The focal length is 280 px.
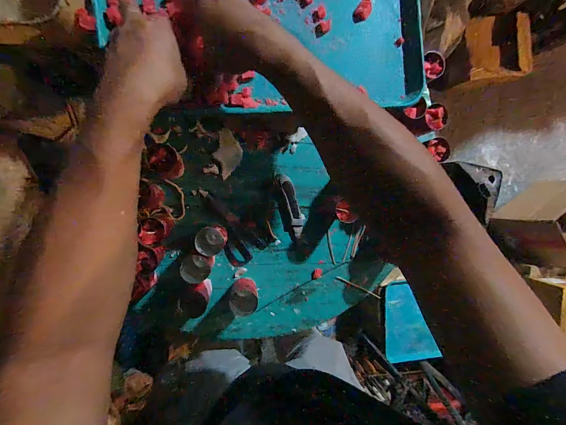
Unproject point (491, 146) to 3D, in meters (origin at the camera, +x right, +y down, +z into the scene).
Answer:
(1.108, -0.352, 1.509)

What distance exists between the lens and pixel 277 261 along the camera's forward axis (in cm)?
63.7

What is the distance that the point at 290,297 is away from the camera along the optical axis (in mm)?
645

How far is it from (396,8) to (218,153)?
0.399 metres

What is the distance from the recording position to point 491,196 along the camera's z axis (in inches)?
43.65

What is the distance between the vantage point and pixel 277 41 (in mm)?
267

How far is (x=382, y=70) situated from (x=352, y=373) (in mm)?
597

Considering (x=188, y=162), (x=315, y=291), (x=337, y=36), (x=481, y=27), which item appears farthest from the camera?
(x=481, y=27)

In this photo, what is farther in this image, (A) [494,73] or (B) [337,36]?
(A) [494,73]

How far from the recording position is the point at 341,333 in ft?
2.149

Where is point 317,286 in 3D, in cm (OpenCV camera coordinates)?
(7.9, 16.9, 65.3)

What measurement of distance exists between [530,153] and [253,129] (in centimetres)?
159.4

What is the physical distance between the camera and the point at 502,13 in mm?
1326

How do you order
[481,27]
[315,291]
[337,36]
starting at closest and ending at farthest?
[337,36]
[315,291]
[481,27]

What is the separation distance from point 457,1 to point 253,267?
1243 millimetres

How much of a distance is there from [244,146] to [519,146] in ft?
5.236

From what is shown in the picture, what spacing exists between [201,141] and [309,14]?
0.309 metres

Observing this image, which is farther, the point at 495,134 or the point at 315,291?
the point at 495,134

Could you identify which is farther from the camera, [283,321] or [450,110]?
[450,110]

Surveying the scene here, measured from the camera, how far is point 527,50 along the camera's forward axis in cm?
131.1

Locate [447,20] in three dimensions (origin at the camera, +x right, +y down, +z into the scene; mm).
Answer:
(659, -769, 1135)

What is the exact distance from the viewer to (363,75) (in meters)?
0.428

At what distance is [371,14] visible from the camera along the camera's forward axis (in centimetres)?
42.3
